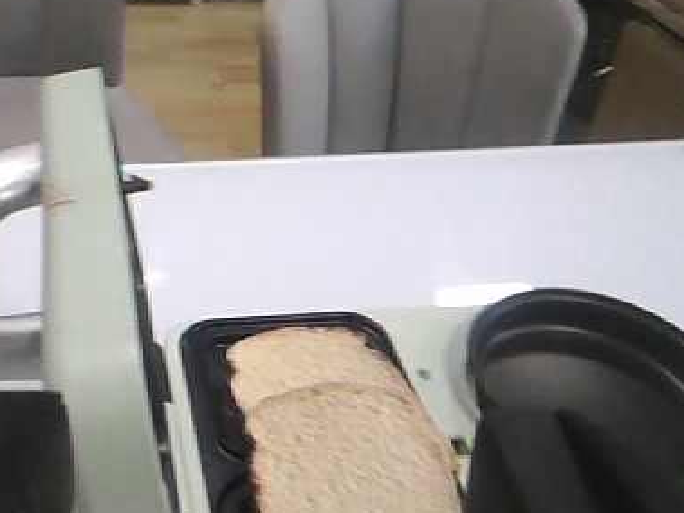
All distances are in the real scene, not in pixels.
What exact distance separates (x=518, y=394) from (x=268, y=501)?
19.4cm

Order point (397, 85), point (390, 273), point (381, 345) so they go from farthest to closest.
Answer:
point (397, 85) → point (390, 273) → point (381, 345)

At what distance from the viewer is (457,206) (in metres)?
0.845

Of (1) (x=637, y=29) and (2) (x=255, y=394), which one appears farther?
(1) (x=637, y=29)

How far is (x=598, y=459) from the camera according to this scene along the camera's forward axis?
9.8cm

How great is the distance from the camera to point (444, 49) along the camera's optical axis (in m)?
1.367

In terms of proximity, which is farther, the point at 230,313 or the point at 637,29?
the point at 637,29

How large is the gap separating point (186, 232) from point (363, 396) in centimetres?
31.4

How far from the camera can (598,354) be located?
1.980 feet

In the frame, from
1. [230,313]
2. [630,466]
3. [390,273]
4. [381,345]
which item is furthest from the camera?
[390,273]

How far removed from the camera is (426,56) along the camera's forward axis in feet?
4.504

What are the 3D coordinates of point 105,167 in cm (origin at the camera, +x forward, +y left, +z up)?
(35.2, 9.6, 3.6)

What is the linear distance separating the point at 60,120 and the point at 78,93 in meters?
0.027

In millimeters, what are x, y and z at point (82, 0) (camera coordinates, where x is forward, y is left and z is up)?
(1527, 456, 449)

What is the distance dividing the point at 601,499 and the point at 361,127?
1326mm

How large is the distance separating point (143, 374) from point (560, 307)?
396 mm

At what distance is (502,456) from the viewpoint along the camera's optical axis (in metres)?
0.100

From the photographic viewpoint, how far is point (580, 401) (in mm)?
563

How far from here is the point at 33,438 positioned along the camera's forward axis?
0.095m

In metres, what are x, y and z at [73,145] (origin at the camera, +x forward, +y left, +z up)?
(0.367, 0.114, 0.047)

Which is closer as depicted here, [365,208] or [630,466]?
[630,466]

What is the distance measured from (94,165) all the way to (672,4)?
1637 millimetres

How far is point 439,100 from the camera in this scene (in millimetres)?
1397
